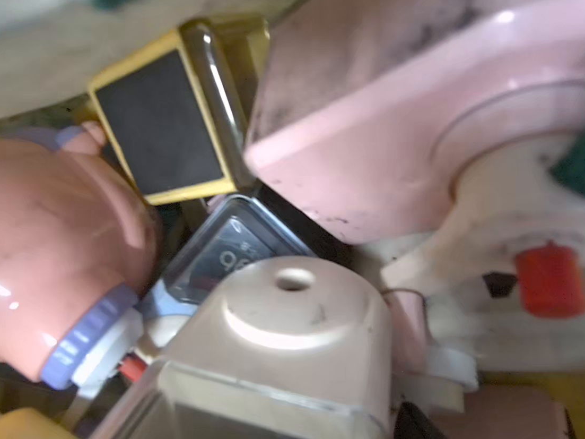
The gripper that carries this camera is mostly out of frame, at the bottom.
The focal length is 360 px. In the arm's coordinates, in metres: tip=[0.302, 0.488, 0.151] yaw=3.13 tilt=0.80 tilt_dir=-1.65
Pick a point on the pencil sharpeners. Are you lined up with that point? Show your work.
Pencil sharpeners: pixel (293, 318)
Where the gripper would land, going straight down: (272, 434)
Error right in the image: about 0.004 m
Error up in the image: about 0.026 m
Image right, in the arm's axes = (cos(yaw), sin(yaw)) = (cos(3.13), sin(3.13)) = (-1.000, 0.012)
Image up, in the arm's axes = (-sin(yaw), cos(yaw)) = (-0.012, -1.000)
Move = error right * image right + error up * image up = 0.004 * (-1.000, 0.012) + 0.026 * (-0.012, -1.000) = (-0.004, -0.026) m
Goal = tip + move = (0.302, 0.488) + (-0.004, -0.026) = (0.298, 0.462) m
Length of the move = sqrt((-0.004)^2 + (-0.026)^2) = 0.026 m
Lined up (within 0.02 m)? 0.026 >= 0.02, so no
